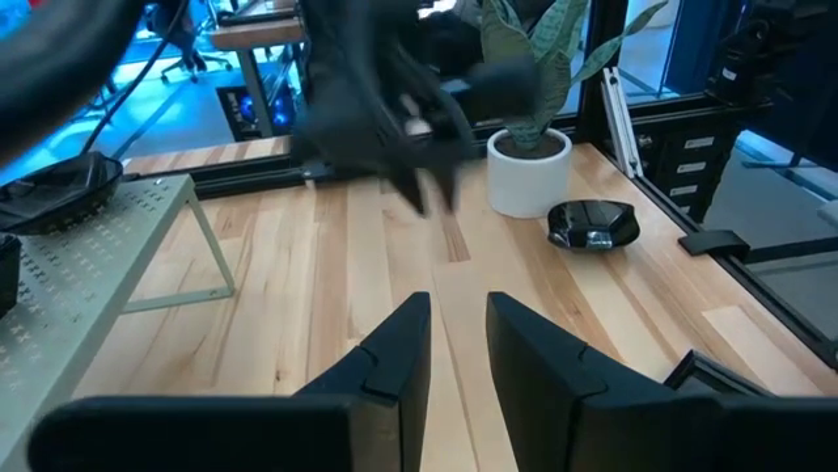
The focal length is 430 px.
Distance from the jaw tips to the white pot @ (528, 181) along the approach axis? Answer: ~36.3 centimeters.
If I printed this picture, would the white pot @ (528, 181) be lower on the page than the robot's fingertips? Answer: No.
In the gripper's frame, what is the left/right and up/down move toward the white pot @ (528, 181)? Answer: 10.5 centimeters right and 4.3 centimeters down.
